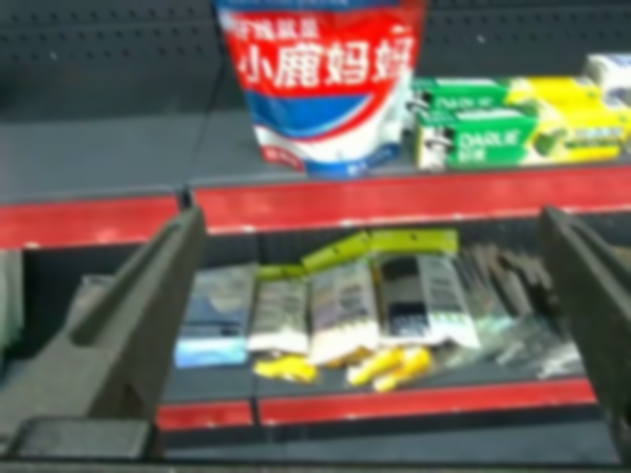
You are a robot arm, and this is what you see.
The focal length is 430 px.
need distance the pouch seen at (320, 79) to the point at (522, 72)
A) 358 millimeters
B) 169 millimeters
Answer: A
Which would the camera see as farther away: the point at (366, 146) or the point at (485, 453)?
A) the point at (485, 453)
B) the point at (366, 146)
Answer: A
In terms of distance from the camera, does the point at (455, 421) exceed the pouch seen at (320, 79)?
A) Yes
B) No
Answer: A
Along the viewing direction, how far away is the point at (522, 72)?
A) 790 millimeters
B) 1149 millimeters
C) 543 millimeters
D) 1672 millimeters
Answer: C
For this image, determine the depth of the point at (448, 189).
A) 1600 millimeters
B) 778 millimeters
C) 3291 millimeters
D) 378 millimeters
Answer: D
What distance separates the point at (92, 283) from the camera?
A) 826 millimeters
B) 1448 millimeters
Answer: A
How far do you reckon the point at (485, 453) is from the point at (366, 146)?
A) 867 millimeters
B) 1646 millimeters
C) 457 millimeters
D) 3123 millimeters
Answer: A
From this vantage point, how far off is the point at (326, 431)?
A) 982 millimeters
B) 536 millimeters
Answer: A
